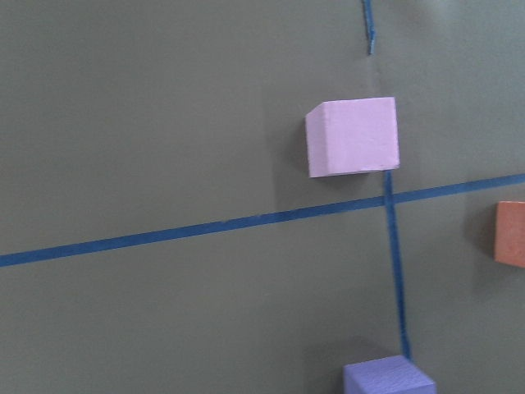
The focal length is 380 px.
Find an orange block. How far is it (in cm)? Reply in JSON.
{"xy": [511, 211], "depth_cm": 38.5}
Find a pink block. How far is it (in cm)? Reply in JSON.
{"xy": [350, 133], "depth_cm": 31.6}
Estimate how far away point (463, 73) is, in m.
0.395
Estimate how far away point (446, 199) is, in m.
0.392
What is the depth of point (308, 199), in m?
0.371
